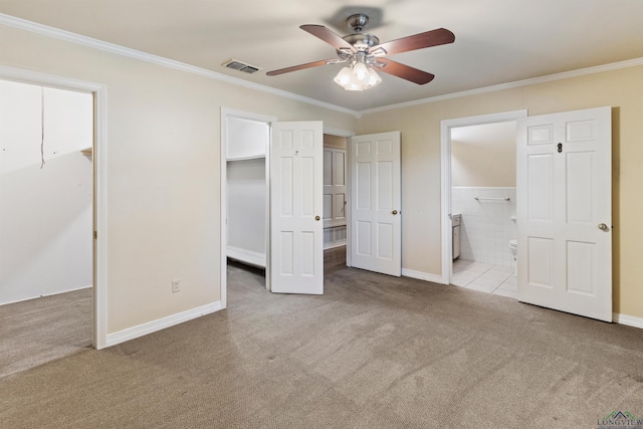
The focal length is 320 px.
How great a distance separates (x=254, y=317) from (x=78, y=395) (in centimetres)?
145

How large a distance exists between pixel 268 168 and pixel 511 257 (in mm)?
4005

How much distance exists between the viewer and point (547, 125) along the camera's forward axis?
3.31 metres

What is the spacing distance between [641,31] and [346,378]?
333 cm

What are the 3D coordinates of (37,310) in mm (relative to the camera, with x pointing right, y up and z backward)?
(-2946, -1001, -3348)

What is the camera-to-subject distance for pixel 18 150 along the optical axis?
3600 millimetres

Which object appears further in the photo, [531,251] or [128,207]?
[531,251]

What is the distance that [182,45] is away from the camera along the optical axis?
8.66 feet

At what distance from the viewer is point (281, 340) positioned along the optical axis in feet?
8.93

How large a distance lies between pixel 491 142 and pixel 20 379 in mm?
6226

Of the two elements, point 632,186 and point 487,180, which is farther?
point 487,180

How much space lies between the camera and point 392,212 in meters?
4.62

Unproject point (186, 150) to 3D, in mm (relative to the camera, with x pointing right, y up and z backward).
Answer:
(-1304, 621, -3113)

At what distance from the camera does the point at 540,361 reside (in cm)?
239

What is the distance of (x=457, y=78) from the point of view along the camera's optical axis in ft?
11.3

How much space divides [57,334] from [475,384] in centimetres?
341

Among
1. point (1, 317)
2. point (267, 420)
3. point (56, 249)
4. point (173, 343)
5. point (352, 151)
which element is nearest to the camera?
point (267, 420)

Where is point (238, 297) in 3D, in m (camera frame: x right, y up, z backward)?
(-0.96, -0.97, -3.75)

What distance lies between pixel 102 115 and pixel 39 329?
6.66ft

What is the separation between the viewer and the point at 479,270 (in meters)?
4.94

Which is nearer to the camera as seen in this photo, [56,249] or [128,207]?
[128,207]

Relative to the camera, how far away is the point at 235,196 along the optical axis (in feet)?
18.0

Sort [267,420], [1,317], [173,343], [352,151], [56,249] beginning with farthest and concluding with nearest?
[352,151], [56,249], [1,317], [173,343], [267,420]
